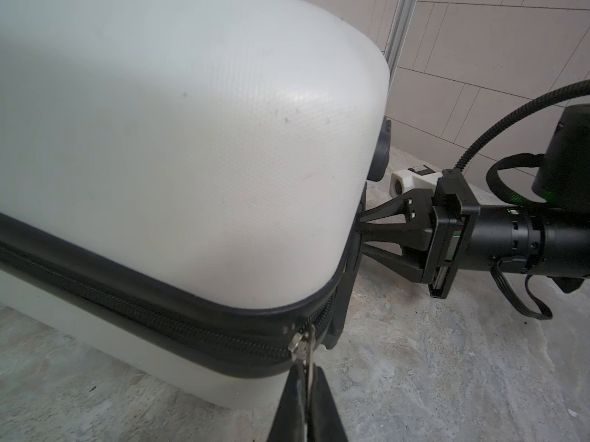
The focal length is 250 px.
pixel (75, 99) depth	7.2 cm
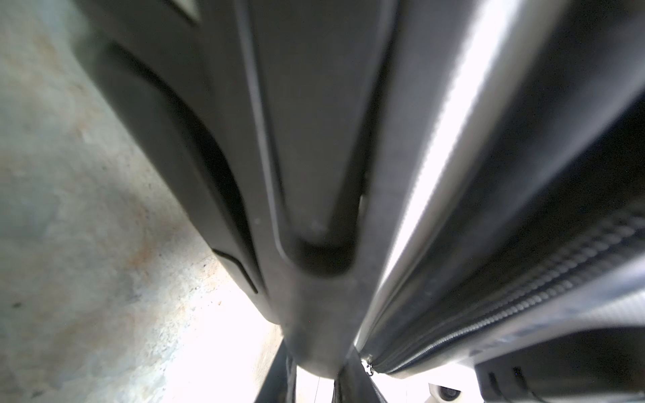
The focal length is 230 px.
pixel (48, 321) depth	5.6 cm
